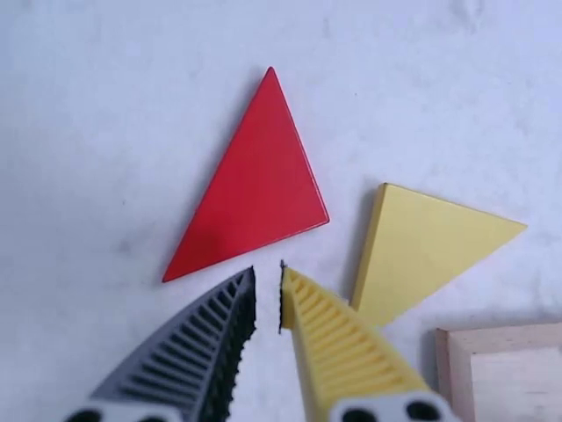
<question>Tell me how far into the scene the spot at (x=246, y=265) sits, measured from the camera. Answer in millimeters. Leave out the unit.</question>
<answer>154</answer>
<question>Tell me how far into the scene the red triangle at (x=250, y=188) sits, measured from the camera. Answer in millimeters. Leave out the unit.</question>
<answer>150</answer>
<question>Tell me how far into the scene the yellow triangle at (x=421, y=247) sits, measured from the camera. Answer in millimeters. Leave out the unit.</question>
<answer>158</answer>
